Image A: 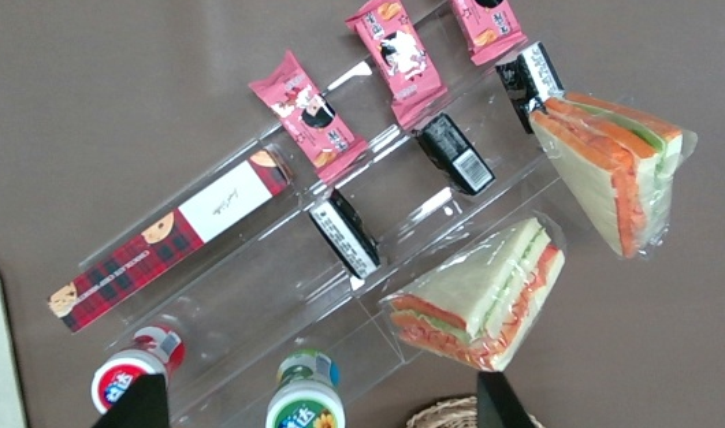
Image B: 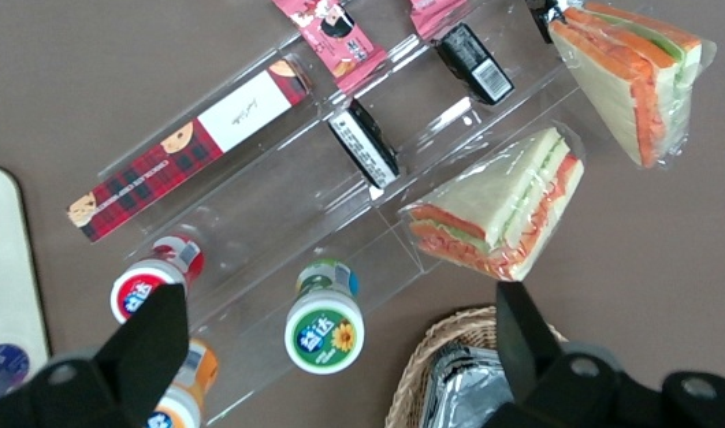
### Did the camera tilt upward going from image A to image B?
no

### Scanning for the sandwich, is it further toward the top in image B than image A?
yes

